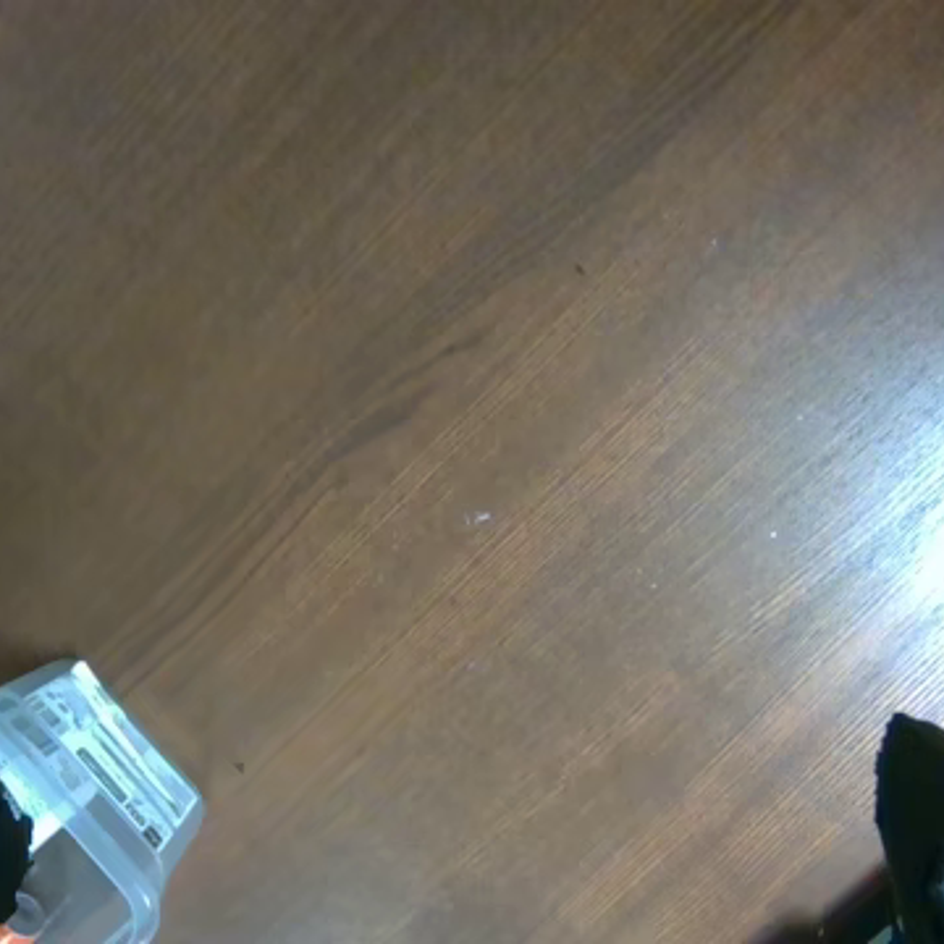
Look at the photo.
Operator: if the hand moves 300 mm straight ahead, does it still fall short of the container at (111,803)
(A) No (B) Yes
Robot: A
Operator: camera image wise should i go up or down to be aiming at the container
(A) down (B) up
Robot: A
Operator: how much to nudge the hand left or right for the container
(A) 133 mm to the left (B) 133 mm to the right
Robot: A
